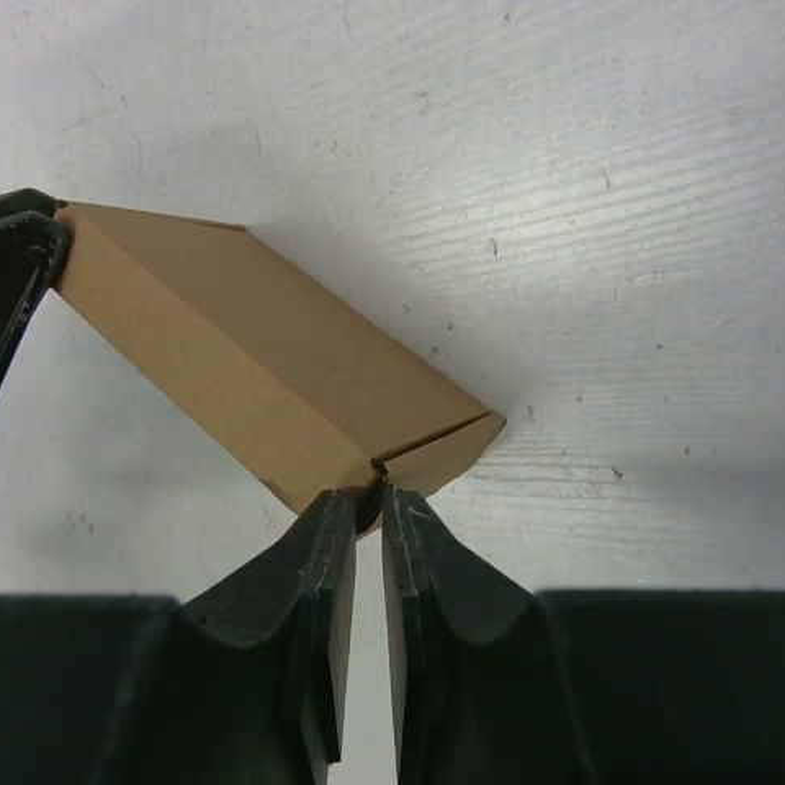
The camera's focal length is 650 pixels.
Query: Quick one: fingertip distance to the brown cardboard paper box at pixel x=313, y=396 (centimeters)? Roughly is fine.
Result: about 2 cm
